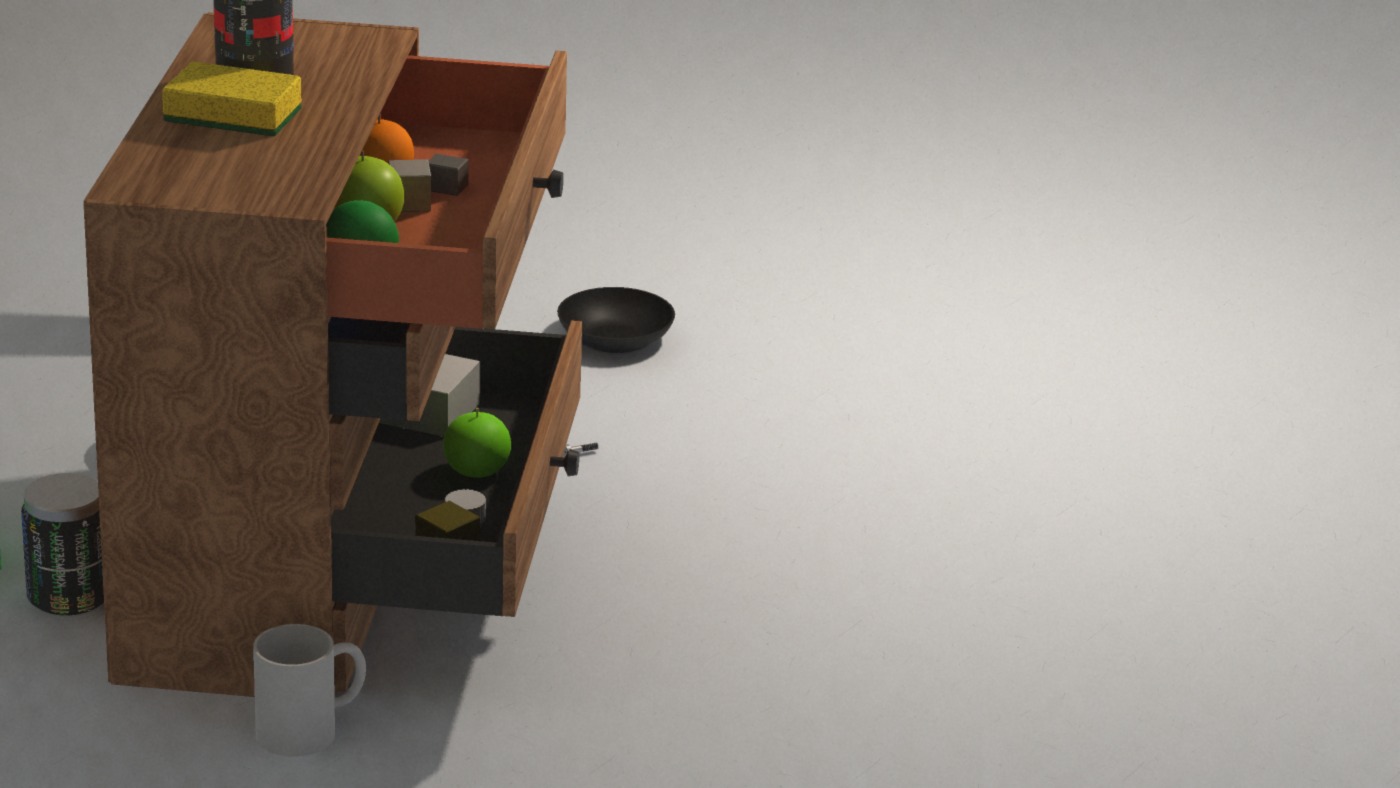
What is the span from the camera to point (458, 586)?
3290 millimetres

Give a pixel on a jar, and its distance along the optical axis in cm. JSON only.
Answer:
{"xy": [63, 544], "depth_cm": 343.4}

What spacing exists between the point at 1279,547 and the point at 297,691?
110.1 centimetres

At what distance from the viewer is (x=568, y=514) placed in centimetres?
369.7

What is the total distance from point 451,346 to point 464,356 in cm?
1.8

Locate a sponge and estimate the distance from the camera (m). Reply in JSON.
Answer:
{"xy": [232, 98], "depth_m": 3.269}

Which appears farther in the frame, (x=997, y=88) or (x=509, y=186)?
(x=997, y=88)

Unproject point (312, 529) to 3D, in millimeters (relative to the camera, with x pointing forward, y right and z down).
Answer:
(3263, -367, 128)

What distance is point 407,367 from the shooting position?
10.447 ft

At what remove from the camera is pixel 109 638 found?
131.68 inches

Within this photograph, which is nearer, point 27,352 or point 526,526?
point 526,526

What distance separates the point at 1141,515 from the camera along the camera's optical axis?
374.0 centimetres

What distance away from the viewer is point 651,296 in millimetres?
4097

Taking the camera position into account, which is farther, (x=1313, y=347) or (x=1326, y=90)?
(x=1326, y=90)

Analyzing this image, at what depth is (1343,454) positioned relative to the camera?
3.880 meters

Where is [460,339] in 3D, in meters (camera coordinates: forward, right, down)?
(3.672, -0.255, -0.058)

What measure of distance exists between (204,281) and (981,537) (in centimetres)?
95.7

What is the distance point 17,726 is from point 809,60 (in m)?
1.929

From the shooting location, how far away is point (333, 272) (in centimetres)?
314.9
